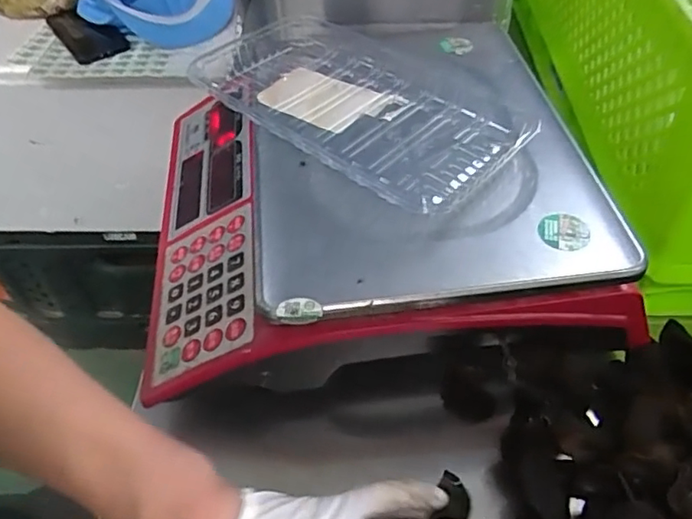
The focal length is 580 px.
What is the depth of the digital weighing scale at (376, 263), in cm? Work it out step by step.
Edge pixels: (149, 321), (645, 254)
Actual size ≈ 37.2 cm
Size in the image = √((645 − 149)² + (321 − 254)²) = 501 px
Distance = focal length × actual size ÷ size in the image = 580 × 37.2 ÷ 501 = 43.1 cm
